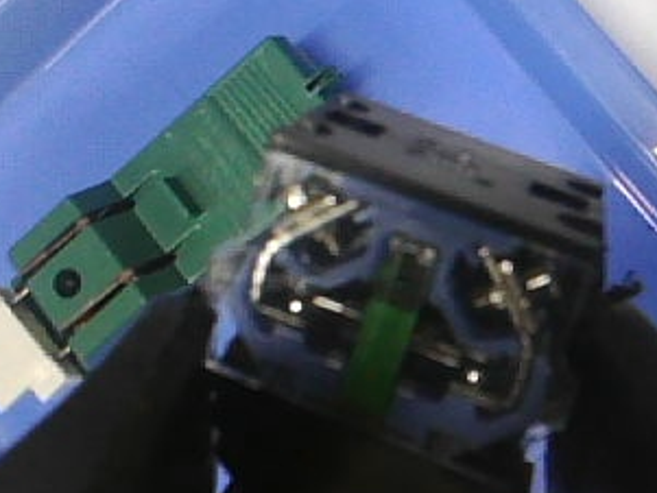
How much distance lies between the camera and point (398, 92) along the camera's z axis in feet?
1.074

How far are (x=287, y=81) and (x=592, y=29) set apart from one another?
0.088m

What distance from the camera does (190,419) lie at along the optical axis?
10.3 centimetres

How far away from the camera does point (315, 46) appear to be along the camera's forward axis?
0.334m

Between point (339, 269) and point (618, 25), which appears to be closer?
point (339, 269)

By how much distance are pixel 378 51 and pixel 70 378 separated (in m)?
0.134

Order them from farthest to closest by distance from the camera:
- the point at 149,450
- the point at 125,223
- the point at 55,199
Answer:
the point at 55,199 → the point at 125,223 → the point at 149,450

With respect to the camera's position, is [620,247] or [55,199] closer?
[620,247]

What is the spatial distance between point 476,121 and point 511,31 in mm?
30

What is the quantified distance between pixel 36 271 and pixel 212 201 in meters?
0.055

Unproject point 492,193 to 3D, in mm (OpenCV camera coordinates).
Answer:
(17, -5, 109)

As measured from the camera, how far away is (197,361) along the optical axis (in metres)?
0.107

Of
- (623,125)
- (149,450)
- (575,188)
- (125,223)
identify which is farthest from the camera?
(125,223)

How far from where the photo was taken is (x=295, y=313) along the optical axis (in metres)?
0.107

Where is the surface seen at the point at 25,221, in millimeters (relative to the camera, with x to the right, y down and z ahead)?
(-101, -9, 366)

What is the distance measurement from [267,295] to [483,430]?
0.080 ft

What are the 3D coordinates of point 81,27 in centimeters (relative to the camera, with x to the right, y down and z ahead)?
(-8.2, -7.3, 35.5)

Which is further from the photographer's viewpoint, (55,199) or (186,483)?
(55,199)

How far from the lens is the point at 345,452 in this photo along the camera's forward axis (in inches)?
4.07

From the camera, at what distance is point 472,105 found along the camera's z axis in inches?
12.60

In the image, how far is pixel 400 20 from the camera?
12.83 inches

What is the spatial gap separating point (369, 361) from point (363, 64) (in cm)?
23.6

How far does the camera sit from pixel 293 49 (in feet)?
1.033
